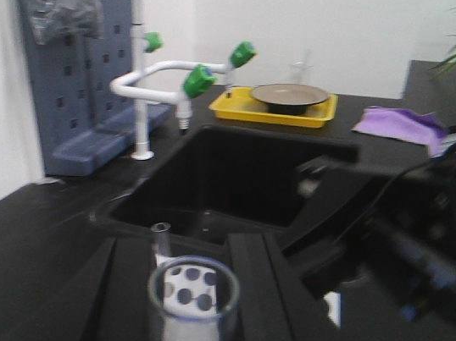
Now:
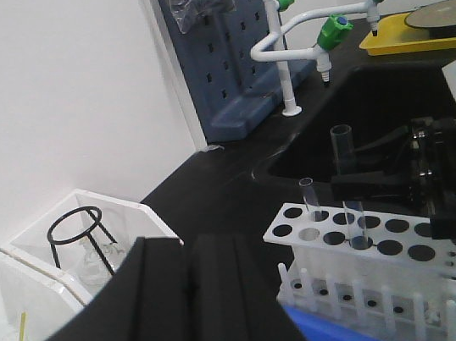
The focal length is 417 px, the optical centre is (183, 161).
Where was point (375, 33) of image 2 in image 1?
[228, 95]
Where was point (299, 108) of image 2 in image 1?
[151, 153]
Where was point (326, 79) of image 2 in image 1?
[184, 126]
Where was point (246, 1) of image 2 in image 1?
[113, 35]
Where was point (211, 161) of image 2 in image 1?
[45, 195]
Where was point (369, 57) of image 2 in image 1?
[216, 118]
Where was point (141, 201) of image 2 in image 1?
out of view
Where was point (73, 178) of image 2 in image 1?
out of view
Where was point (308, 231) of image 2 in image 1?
hidden
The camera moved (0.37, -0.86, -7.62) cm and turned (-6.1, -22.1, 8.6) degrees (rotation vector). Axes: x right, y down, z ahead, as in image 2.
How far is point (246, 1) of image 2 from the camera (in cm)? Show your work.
Same point in image 1: (113, 35)
Lens distortion: small
With the camera's turn undone = (113, 35) rotated by (6.1, 22.1, -8.6) degrees = (253, -16)
Parallax in y = -16 - 1 = -17 px
Pixels from centre = -16 - 161 = -177 px
Depth = (focal length * move down - pixels from centre * move ahead) / parallax = (417 * (-0.86) - (-177) * (-7.62)) / (-17) = (-358.62 - 1348.74) / (-17) = -1707.36 / (-17) = 100.4 cm
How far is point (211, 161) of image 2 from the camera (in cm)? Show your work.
Same point in image 1: (45, 195)
Lens distortion: small
With the camera's turn undone = (45, 195) rotated by (6.1, 22.1, -8.6) degrees = (213, 157)
Parallax in y = 157 - 161 = -4 px, too small to triangulate
Depth by eye: about 90.4 cm
